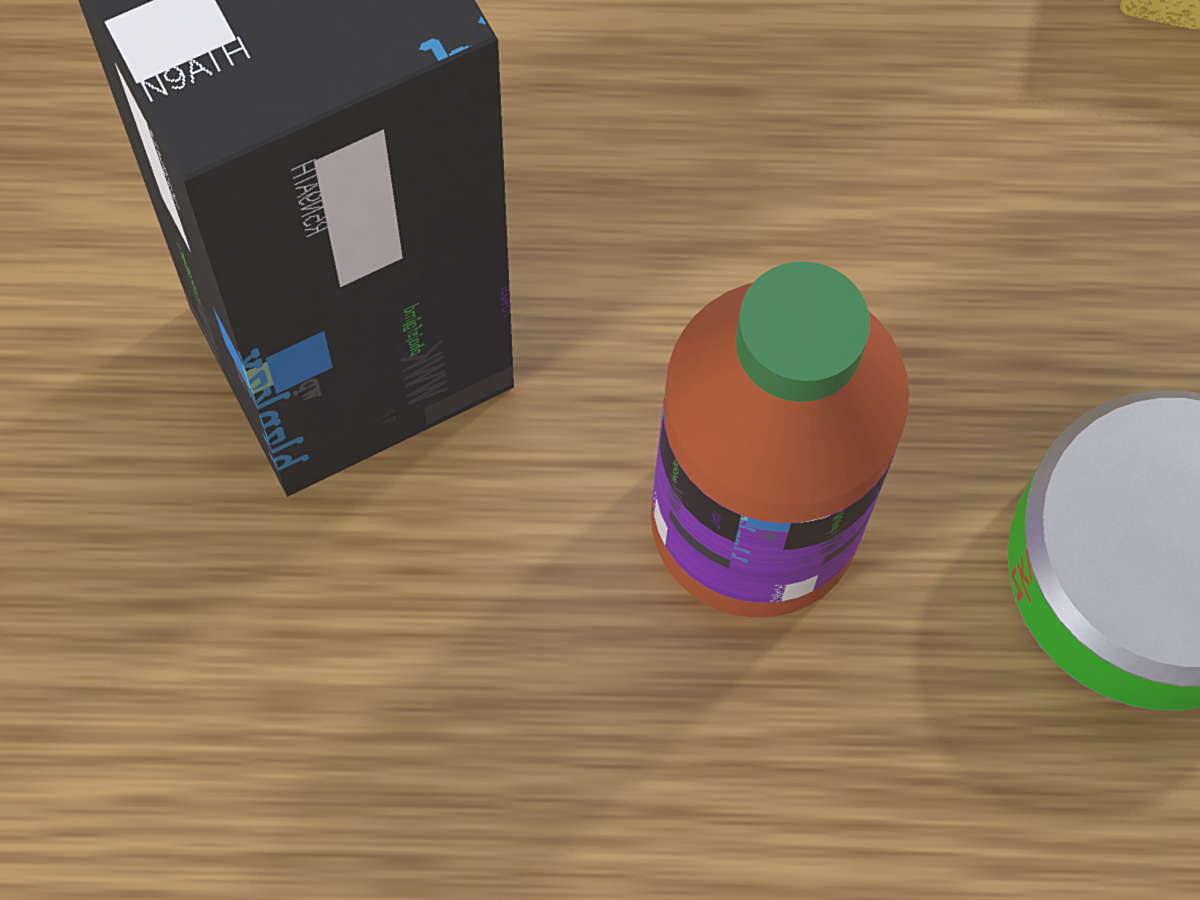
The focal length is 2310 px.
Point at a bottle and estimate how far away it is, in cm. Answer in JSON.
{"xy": [775, 440], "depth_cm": 54.9}
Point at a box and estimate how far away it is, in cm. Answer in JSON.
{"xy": [326, 207], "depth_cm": 51.8}
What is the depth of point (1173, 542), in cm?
62.4
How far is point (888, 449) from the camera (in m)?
0.56
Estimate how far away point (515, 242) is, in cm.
69.1
